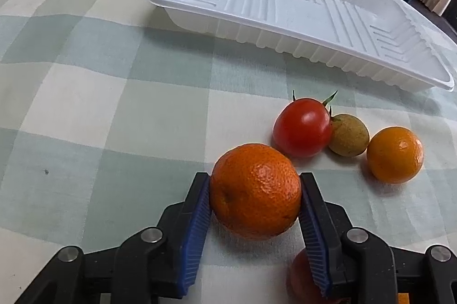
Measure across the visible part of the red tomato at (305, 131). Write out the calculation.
True size ≈ 3.2 cm
Endpoints: (281, 111), (324, 147)
Apparent size = √((324 − 281)² + (147 − 111)²) = 56 px
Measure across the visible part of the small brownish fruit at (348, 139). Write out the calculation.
True size ≈ 2.6 cm
Endpoints: (346, 157), (351, 115)
Apparent size = √((351 − 346)² + (157 − 115)²) = 42 px
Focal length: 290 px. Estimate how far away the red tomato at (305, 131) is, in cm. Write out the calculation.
Depth = focal length × true size / apparent size = 290 × 3.2 / 56 = 16.6 cm
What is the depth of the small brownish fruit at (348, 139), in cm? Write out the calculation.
Depth = focal length × true size / apparent size = 290 × 2.6 / 42 = 18.0 cm
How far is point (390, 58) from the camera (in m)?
0.28
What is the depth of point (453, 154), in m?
0.20
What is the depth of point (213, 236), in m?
0.12
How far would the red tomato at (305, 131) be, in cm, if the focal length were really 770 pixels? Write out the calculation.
Depth = focal length × true size / apparent size = 770 × 3.2 / 56 = 44.0 cm
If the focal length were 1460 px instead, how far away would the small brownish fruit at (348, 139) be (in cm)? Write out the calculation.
Depth = focal length × true size / apparent size = 1460 × 2.6 / 42 = 90.4 cm
